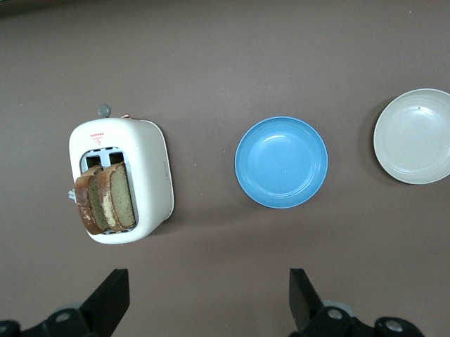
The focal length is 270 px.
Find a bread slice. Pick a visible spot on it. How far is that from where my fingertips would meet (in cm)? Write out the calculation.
Where the fingertips would meet: at (210, 274), depth: about 16.4 cm
Bread slice: at (116, 203), depth: about 42.0 cm
Ahead = object depth - fingertip depth = 42.0 - 16.4 = 25.6 cm
Right of the fingertips: about -16.1 cm
Down from the fingertips: about -1.3 cm
Straight-line distance = sqrt(ahead^2 + right^2 + down^2) = sqrt(25.6^2 + (-16.1)^2 + (-1.3)^2) = 30.3 cm
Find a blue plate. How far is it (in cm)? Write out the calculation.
Pixel: (282, 158)
Opposite edges: (235, 162), (327, 162)
Size in the image = 327 - 235 = 92 px
True size: about 19.8 cm
Depth = focal length * true size / size in the image = 270 * 19.8 / 92 = 58.1 cm
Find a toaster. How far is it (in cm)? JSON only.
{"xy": [107, 142], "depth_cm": 45.8}
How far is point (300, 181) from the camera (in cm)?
60.4
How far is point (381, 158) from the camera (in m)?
0.580
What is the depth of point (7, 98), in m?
0.627
